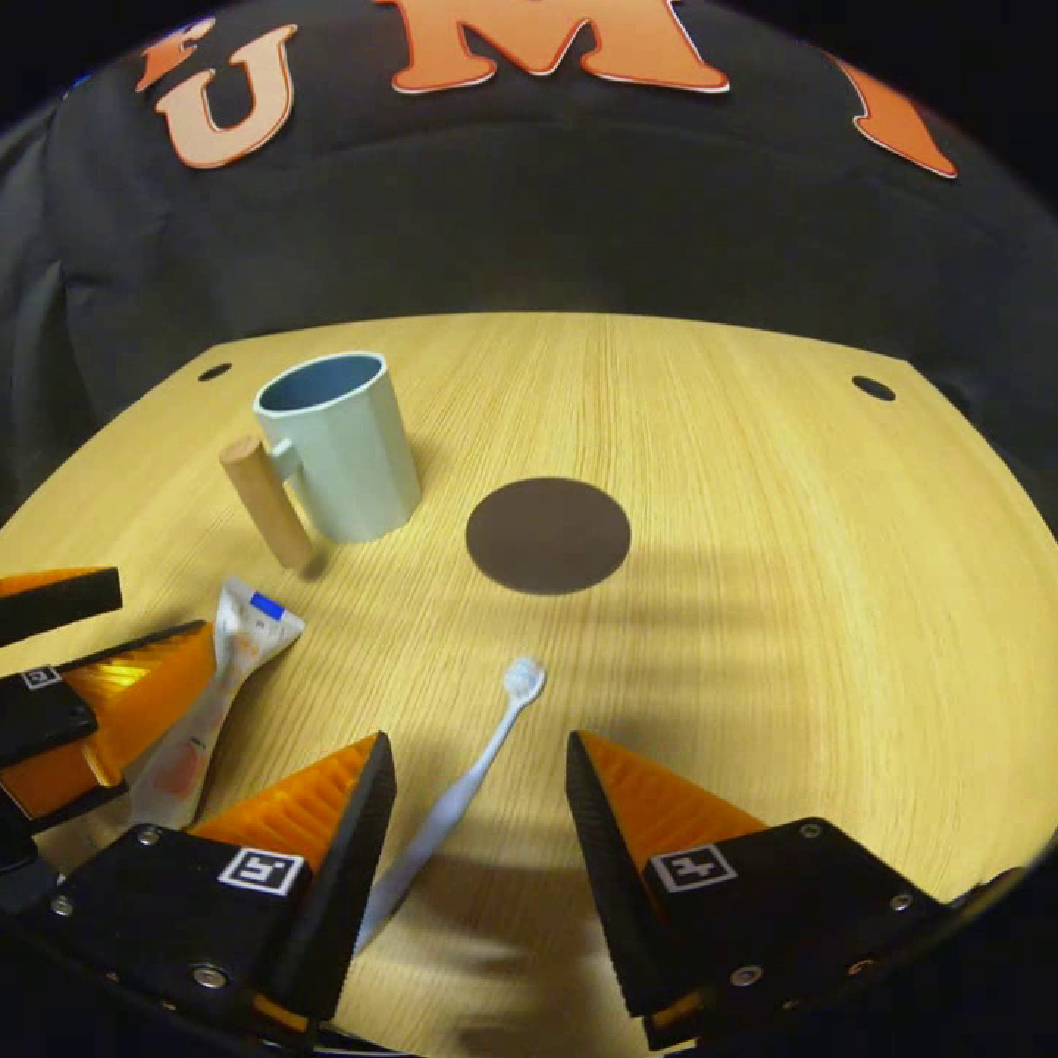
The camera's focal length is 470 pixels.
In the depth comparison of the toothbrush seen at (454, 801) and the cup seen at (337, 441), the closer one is the toothbrush.
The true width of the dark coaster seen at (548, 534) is 8.5 cm.
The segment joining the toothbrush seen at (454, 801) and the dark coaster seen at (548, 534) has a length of 14.9 cm.
